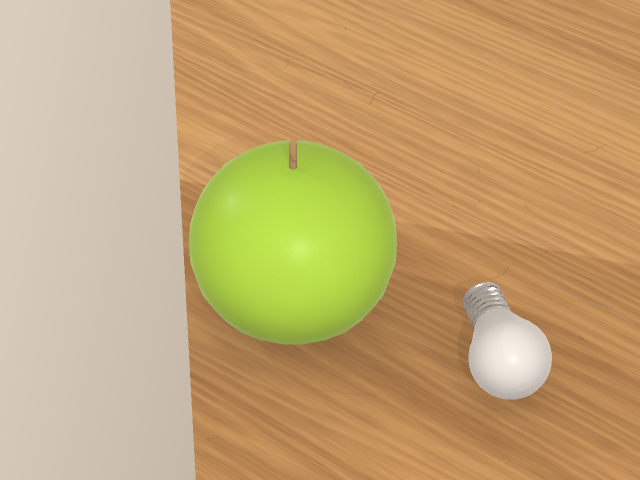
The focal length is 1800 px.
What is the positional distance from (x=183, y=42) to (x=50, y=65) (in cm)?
39.5

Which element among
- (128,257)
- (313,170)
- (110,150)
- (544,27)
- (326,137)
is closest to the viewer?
(110,150)

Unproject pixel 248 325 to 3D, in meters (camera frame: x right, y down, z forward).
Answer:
(-0.023, 0.028, 0.581)

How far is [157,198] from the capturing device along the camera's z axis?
1.425 ft

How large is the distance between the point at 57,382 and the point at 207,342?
8.64 inches

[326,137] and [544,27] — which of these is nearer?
[326,137]

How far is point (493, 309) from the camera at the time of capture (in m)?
0.59

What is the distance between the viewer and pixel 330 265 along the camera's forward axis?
0.57m

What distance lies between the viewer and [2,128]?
33.2cm

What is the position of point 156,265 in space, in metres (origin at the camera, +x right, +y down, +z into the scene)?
(-0.040, 0.006, 0.444)

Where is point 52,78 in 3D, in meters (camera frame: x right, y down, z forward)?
(-0.052, -0.032, 0.352)

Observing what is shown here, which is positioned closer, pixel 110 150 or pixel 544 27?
pixel 110 150

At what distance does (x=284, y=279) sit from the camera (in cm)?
56.5

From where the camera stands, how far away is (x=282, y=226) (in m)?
0.56

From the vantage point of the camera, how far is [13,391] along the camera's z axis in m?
0.36

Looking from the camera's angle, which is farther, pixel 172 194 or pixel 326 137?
pixel 326 137

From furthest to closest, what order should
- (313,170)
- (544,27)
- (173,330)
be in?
(544,27), (313,170), (173,330)

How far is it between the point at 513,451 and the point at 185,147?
193mm

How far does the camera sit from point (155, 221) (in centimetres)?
43.6

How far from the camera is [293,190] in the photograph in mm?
570

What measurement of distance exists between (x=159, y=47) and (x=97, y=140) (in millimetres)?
39

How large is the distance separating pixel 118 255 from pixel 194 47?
0.34 metres

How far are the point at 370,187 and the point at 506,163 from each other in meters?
0.11
